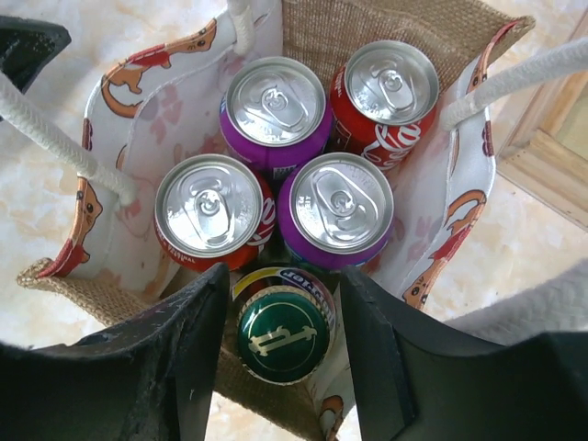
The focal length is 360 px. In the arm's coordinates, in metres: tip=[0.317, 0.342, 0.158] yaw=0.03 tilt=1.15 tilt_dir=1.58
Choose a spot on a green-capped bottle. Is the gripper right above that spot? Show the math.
Green-capped bottle: at (283, 336)
Where the gripper would land: (283, 275)
Gap right in the image ≈ 0.000 m
Gap up in the image ≈ -0.025 m
Image right, in the arm's axes = (cos(yaw), sin(yaw)) = (cos(0.03), sin(0.03)) = (1.000, 0.030)
Image up, in the arm's axes = (-sin(yaw), cos(yaw)) = (-0.030, 1.000)
Move = gap right × image right + gap up × image up = 0.000 × (1.000, 0.030) + (-0.025) × (-0.030, 1.000) = (0.001, -0.025) m
Target = tip + move = (0.317, 0.342) + (0.001, -0.025) = (0.318, 0.317) m
Length of the move = √(0.001² + (-0.025)²) = 0.025 m
Lined up (within 0.02 m)? 0.025 ≥ 0.02, so no
